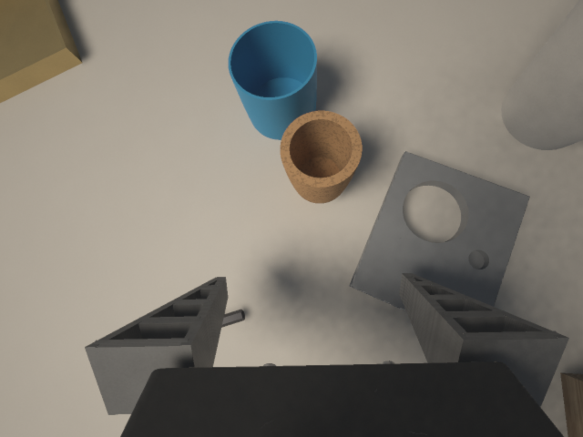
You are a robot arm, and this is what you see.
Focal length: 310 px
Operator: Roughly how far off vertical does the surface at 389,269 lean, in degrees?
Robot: 90
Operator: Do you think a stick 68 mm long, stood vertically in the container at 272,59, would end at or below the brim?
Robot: No
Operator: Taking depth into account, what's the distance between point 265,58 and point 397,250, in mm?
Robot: 133
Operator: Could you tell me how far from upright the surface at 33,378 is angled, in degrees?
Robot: 90
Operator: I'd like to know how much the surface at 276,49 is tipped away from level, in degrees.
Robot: 90
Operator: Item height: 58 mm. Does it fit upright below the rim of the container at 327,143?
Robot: No
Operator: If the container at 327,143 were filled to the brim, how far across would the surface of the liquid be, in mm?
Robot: 29
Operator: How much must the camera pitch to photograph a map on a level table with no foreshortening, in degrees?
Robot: 12
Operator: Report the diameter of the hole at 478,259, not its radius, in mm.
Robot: 10
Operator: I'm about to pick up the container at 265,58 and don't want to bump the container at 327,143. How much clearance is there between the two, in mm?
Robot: 11
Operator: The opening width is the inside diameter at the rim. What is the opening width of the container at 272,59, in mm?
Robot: 42
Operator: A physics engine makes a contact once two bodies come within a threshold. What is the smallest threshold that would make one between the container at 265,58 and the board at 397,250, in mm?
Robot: 58
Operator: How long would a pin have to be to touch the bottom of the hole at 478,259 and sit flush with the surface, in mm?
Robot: 5
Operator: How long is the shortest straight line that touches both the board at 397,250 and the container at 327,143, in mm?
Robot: 23
